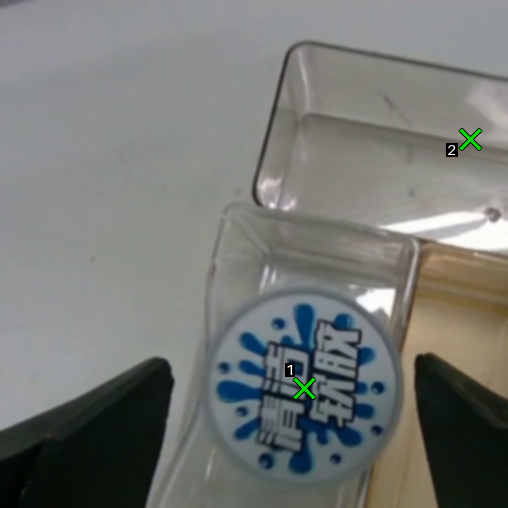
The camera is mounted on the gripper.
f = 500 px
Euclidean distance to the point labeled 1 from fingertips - 3.0 cm
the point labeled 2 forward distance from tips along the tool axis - 15.5 cm
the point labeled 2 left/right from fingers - right: 9.2 cm
